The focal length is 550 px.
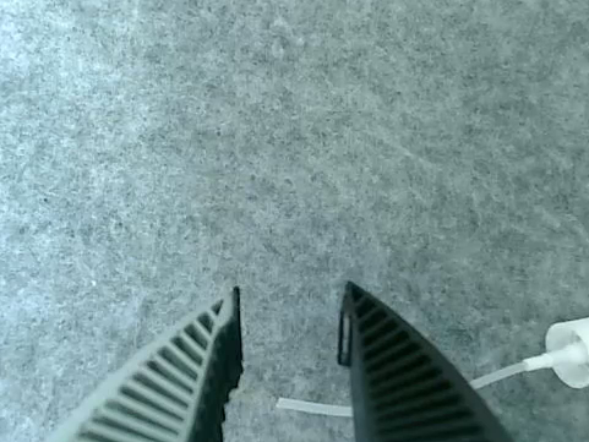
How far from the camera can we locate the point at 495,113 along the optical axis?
24.1 cm

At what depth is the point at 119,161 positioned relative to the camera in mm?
222

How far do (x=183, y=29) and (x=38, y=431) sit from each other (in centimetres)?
16.8

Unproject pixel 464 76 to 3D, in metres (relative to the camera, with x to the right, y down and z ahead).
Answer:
(0.075, -0.063, 0.245)

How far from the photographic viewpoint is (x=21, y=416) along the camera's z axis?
0.640 ft

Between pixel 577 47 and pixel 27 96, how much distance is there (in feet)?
0.785

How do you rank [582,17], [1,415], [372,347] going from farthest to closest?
[582,17] → [1,415] → [372,347]

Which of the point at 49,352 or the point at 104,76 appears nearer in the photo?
the point at 49,352

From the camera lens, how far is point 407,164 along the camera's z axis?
9.10 inches

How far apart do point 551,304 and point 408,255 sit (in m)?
0.061

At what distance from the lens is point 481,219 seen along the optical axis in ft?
0.746

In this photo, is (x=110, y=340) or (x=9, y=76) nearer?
(x=110, y=340)

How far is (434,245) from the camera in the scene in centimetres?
22.3

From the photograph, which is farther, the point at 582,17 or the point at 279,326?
the point at 582,17

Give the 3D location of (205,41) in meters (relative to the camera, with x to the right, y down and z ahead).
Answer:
(-0.038, -0.077, 0.240)

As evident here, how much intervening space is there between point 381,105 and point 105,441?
185mm

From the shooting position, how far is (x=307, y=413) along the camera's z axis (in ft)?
0.658

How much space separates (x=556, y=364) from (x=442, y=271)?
2.09 inches

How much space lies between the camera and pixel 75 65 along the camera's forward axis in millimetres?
232

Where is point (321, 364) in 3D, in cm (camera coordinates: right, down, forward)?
(1.0, 5.4, 20.6)

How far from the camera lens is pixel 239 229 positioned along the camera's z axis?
0.715ft

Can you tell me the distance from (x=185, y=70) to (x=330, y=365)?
135mm

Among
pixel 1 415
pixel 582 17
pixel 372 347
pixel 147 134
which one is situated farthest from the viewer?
pixel 582 17
